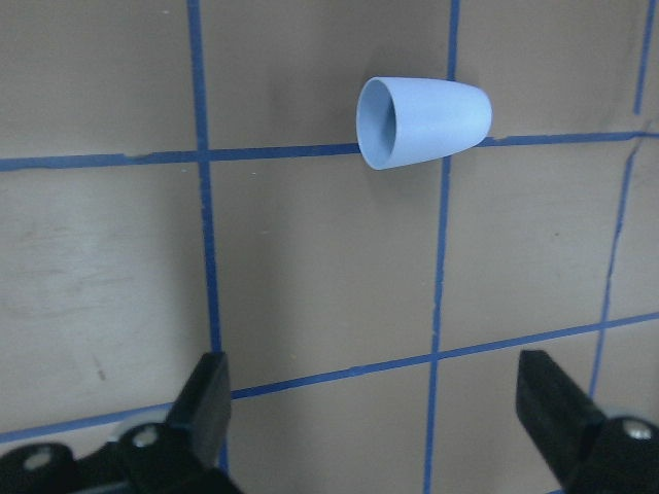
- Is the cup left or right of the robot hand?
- right
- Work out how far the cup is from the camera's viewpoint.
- 0.389 m
